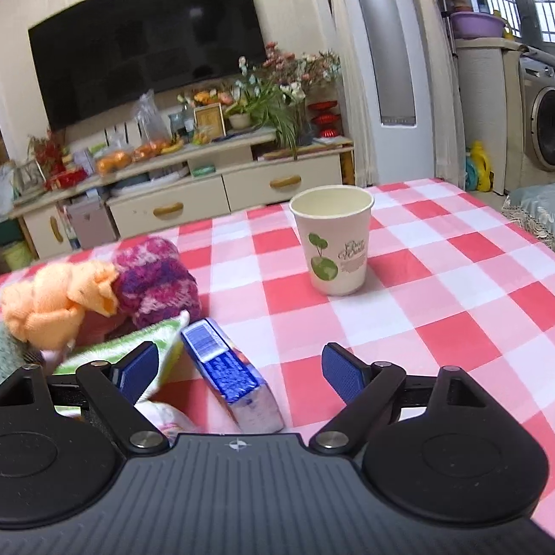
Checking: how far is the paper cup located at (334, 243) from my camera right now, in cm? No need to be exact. ~26 cm.
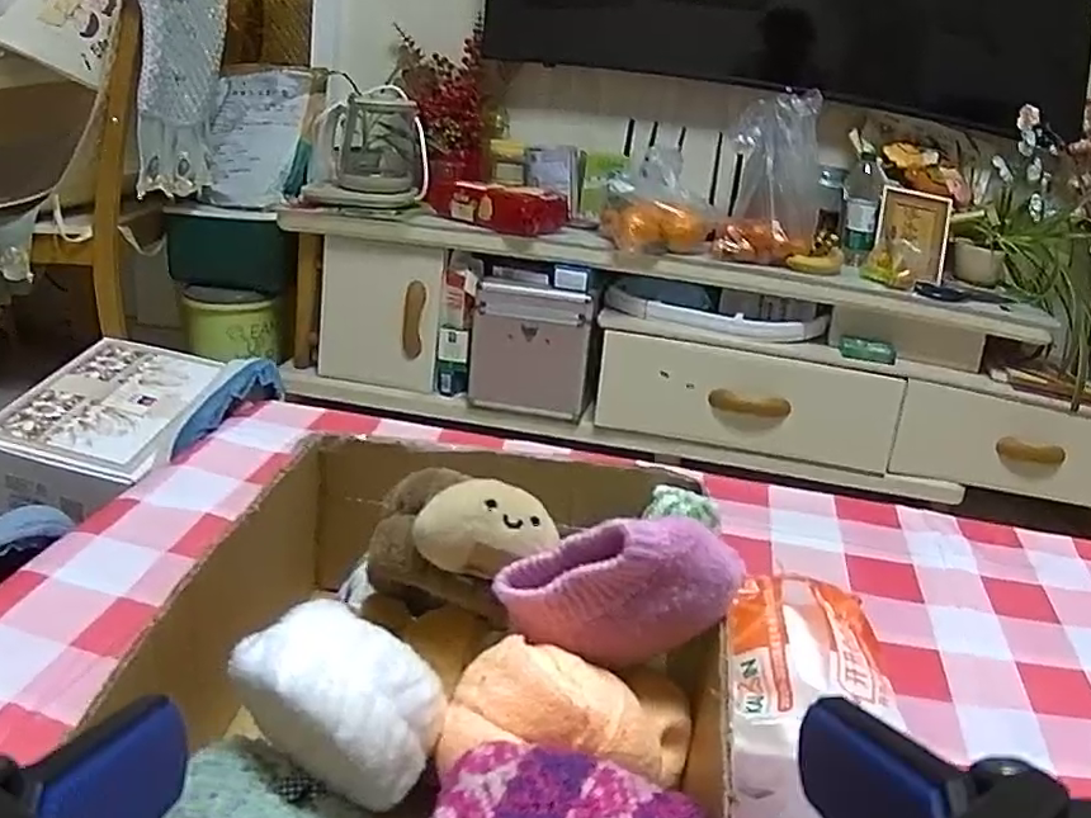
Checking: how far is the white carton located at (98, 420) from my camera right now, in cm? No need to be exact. ~72 cm.
